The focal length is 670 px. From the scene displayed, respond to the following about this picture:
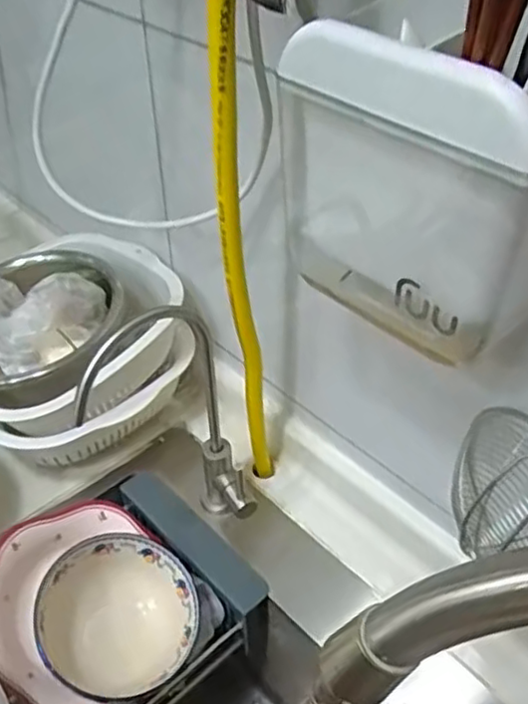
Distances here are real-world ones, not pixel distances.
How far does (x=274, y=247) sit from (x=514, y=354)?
0.291 meters

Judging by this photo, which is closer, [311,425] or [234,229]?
[234,229]

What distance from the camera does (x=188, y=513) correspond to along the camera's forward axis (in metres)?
0.679

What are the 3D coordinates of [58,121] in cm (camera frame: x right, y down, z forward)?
(-31.8, -35.2, 104.8)

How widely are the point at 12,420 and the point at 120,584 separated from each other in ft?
0.580

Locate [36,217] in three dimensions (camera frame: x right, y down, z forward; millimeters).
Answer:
(-336, -196, 990)

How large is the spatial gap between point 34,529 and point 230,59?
43.2 centimetres

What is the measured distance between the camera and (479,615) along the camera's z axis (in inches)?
8.19

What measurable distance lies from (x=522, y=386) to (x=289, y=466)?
0.291 m

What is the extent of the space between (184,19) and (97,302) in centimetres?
27.5

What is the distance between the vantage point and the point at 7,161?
1.049m

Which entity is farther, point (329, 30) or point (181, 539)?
point (181, 539)

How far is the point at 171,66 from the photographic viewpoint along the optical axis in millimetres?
571

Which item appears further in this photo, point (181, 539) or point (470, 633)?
point (181, 539)

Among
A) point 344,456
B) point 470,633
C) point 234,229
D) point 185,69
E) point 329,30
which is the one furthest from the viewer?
point 344,456

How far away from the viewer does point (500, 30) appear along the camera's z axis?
0.867 ft

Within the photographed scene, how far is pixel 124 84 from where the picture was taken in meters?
0.948

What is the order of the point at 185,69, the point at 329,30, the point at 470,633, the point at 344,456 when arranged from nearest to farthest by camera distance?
the point at 470,633
the point at 329,30
the point at 185,69
the point at 344,456

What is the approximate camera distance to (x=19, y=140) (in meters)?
1.018

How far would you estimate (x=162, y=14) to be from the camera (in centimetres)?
55.0

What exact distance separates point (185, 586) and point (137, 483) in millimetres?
131

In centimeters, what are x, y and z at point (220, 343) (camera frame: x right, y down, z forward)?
(-4.8, -0.8, 72.3)

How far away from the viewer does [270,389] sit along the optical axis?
0.681m
